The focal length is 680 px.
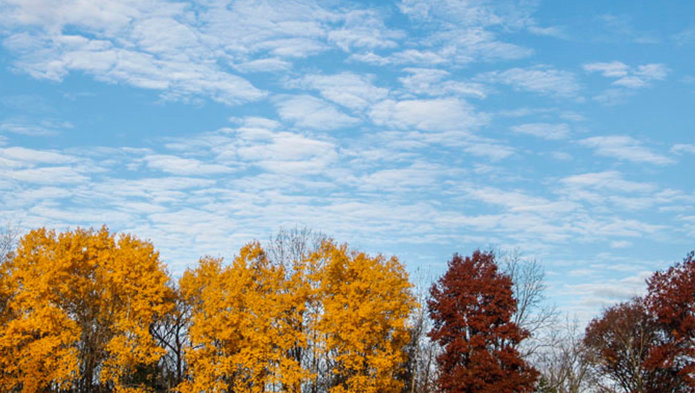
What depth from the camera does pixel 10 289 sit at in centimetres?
4314

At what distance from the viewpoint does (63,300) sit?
141ft

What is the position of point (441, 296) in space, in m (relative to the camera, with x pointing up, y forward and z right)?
(-5.91, 40.81, 5.60)

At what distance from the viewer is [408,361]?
5097 cm

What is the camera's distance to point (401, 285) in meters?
41.4

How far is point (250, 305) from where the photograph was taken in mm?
40631

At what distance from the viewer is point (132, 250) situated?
141 feet

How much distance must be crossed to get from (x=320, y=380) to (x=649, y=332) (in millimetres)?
22749

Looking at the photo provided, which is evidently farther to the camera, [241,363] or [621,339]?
[621,339]

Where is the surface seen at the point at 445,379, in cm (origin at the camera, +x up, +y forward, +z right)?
(-1016, 3848, 546)

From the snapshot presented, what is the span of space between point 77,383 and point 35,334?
4285 millimetres

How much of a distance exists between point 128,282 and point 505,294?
2291 cm

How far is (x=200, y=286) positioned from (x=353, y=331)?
11.9m

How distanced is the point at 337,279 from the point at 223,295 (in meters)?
6.92

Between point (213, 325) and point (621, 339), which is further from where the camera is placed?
point (621, 339)

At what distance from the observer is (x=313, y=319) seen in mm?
42002

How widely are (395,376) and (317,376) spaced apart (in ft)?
19.7

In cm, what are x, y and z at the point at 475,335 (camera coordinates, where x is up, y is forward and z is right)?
(-788, 3919, 729)

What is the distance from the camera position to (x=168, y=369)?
46.9 metres

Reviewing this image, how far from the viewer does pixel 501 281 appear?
3974 centimetres
